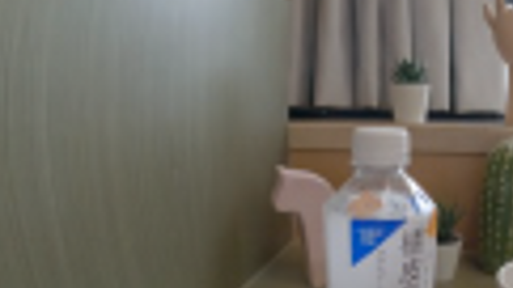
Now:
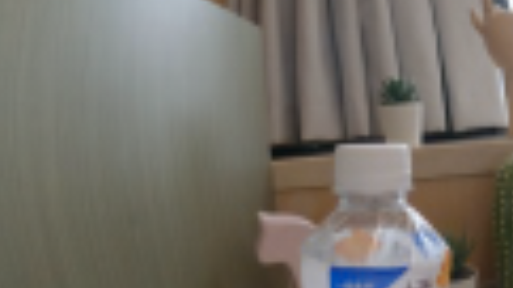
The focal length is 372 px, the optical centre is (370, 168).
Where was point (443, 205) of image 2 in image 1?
[438, 177]
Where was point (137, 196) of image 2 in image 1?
[179, 143]
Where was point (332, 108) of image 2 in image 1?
[346, 78]
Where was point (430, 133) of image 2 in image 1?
[434, 111]
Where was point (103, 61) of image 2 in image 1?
[161, 24]
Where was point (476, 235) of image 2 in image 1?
[465, 207]
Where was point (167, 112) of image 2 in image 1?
[208, 72]
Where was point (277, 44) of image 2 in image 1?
[300, 14]
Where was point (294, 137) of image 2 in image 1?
[308, 101]
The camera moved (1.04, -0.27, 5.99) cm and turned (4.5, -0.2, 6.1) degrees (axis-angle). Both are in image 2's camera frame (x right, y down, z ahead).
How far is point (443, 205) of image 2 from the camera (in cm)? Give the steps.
Same point in image 1: (438, 177)
Lens distortion: small
Corrected for the turn = (438, 177) rotated by (-4.5, 0.2, -6.1) degrees = (442, 199)
Disparity in y = 199 - 205 = -6 px, too small to triangulate
Depth ≈ 49.3 cm
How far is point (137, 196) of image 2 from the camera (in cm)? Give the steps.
Same point in image 1: (179, 143)
Lens distortion: too large to triangulate
Depth ≈ 26.3 cm
